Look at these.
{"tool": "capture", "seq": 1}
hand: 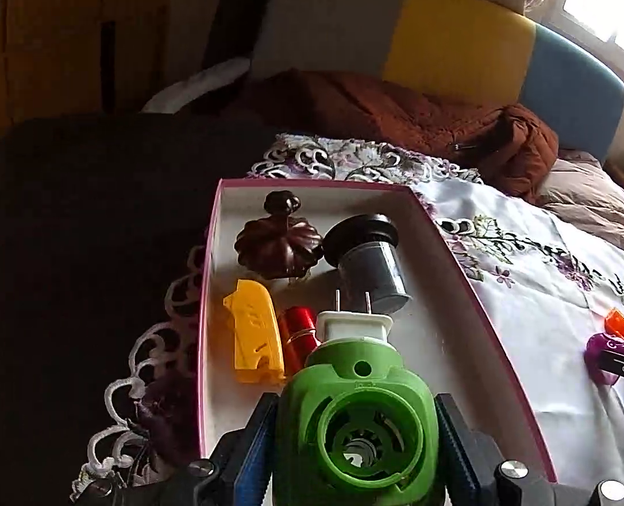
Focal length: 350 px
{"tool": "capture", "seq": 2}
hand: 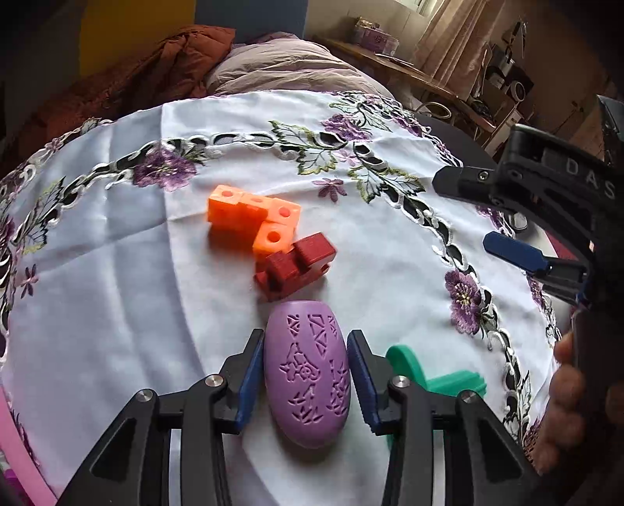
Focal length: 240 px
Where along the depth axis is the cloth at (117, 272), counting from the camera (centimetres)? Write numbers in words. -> twelve centimetres
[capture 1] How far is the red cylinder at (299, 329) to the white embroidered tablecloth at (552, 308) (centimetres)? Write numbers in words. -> twenty-seven centimetres
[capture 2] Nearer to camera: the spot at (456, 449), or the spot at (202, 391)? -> the spot at (456, 449)
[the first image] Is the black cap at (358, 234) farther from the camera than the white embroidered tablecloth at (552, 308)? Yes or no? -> no
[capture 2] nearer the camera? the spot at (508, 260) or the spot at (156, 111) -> the spot at (508, 260)
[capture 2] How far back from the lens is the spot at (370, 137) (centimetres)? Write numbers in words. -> twenty-six centimetres
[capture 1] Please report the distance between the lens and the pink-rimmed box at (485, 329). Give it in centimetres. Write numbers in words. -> twenty-three centimetres
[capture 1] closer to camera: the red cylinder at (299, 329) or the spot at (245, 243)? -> the red cylinder at (299, 329)
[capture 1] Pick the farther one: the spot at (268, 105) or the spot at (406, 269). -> the spot at (268, 105)
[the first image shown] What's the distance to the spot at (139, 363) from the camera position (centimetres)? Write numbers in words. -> twenty centimetres
